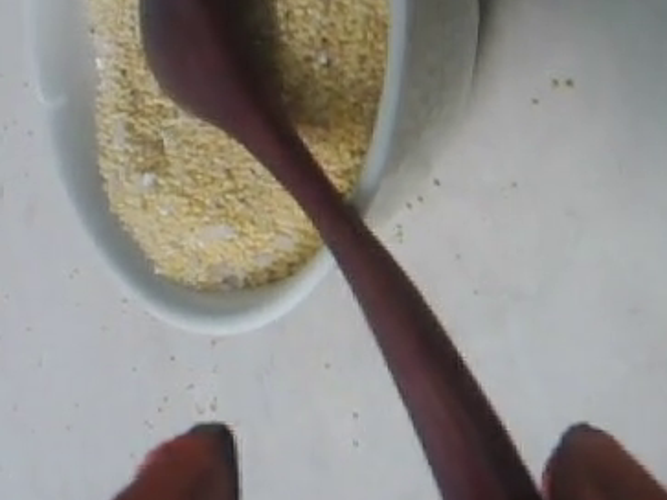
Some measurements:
(1) The grain at (175, 179) is the target. Which way does the bowl at (421, 32) have to move in the image to reach it, right or left?
a) left
b) right
Solution: a
(2) Which vertical direction in the image should the gripper move in to avoid contact with the bowl at (421, 32)?
a) up
b) down
Solution: b
(3) Toward the grain at (175, 179) in the image: is the bowl at (421, 32) moved up or down?
a) up
b) down
Solution: b
(4) Is 0.9 inches of forward travel enough to carry the fingertips beyond the point where they line up with the bowl at (421, 32)?
a) No
b) Yes
Solution: a
